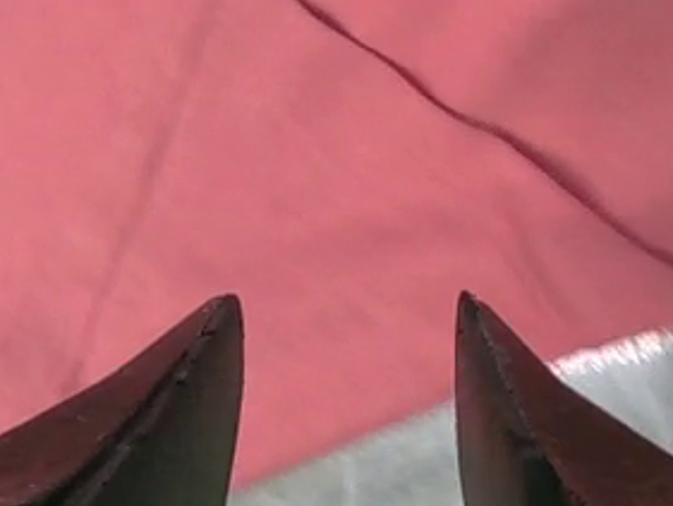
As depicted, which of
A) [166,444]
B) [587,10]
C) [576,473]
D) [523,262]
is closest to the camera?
[576,473]

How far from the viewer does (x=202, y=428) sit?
0.390 feet

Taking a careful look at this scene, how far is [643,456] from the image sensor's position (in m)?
0.09

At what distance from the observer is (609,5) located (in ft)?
0.64

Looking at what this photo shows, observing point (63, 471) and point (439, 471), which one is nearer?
point (63, 471)

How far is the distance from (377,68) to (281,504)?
12.8 cm

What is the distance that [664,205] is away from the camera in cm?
20.1

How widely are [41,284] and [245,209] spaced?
0.08 metres

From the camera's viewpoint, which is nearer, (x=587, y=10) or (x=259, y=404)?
(x=587, y=10)

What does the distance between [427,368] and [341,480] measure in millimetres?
45

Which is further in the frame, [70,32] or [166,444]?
[70,32]

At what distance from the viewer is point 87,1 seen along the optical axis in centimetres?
26.2

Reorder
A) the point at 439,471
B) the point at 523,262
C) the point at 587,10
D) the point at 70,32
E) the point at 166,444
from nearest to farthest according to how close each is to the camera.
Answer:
the point at 166,444 → the point at 587,10 → the point at 523,262 → the point at 439,471 → the point at 70,32

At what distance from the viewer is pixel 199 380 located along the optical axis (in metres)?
0.12

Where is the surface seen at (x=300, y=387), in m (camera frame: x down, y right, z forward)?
(0.036, -0.010, 0.260)

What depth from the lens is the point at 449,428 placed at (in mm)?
241

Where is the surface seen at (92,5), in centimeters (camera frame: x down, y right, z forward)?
(-6.9, -6.8, 26.2)

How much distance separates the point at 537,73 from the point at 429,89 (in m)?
0.03

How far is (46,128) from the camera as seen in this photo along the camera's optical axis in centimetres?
28.1

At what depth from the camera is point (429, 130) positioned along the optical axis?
22.3 centimetres

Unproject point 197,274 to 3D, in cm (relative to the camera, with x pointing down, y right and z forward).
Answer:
(0.6, -3.9, 26.7)

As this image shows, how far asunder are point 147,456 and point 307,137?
0.15m

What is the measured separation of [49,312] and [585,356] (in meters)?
0.17
